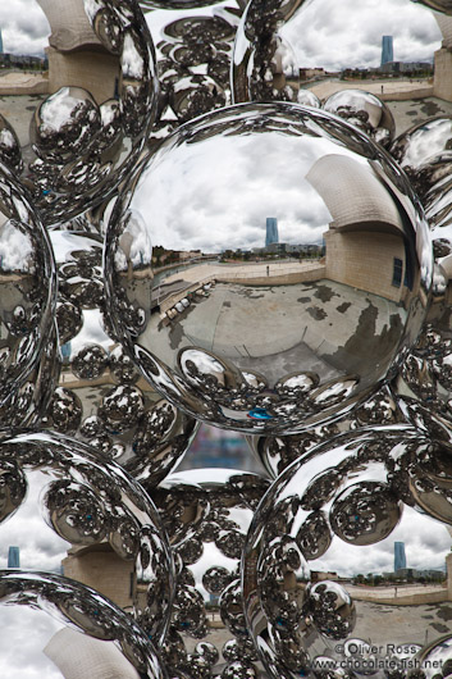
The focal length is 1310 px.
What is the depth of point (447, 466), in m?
4.356
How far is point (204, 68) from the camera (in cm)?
509.6
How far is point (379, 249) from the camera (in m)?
3.978
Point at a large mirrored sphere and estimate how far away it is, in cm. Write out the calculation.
Location: (266, 267)
Edge pixels: (213, 423), (323, 113)
Span in pixels = √((323 - 213)² + (423 - 113)²) = 329 px
Physical span ≈ 100.0 cm
Distance = focal length × physical span / span in pixels = 1310 × 100.0 / 329 = 398.2 cm
